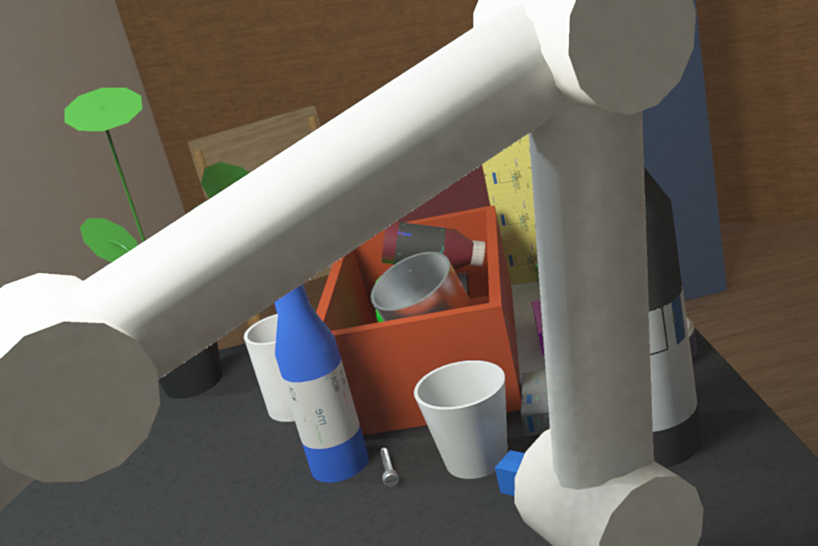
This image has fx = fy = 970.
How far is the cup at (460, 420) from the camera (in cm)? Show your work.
Real size ≈ 11.1 cm
Endpoints: (458, 362), (463, 478)
Apparent size = √((463 − 458)² + (478 − 362)²) = 116 px
Distance = focal length × real size ÷ apparent size = 970 × 11.1 ÷ 116 = 92.8 cm
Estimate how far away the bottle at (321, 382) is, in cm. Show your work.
Real size ≈ 5.9 cm
Endpoints: (286, 393), (345, 375)
Apparent size = √((345 − 286)² + (393 − 375)²) = 62 px
Distance = focal length × real size ÷ apparent size = 970 × 5.9 ÷ 62 = 92.3 cm
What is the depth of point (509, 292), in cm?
119.8
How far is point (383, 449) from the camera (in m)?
0.97
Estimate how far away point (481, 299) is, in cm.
125.7
